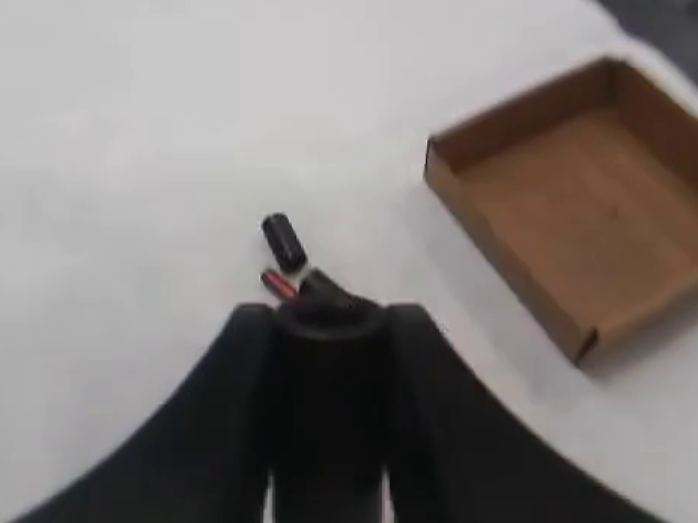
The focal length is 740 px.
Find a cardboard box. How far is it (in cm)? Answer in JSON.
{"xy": [608, 203], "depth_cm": 48.2}
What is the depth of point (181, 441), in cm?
7.8
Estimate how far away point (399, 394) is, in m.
0.100
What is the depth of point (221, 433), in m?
0.079
